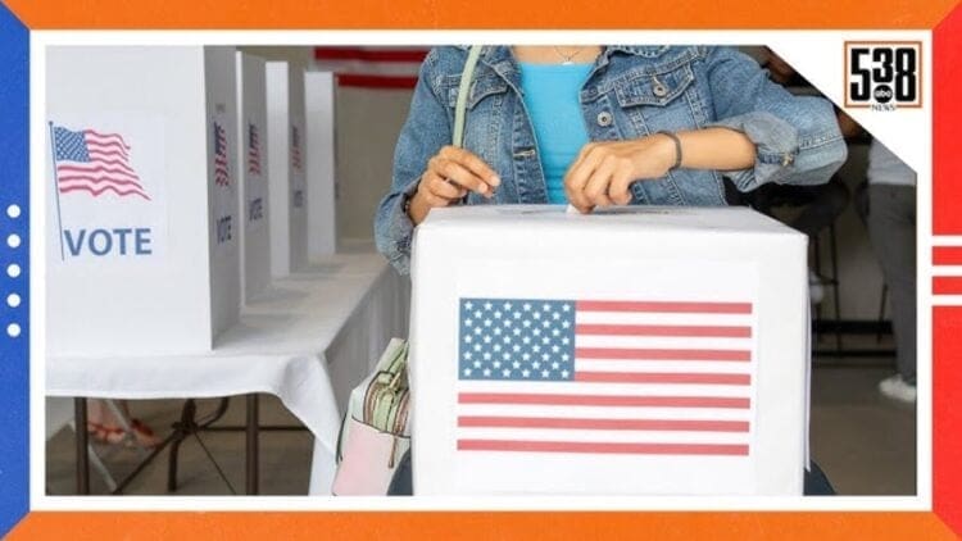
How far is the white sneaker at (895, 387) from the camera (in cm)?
488.9
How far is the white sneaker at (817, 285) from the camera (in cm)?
568.4
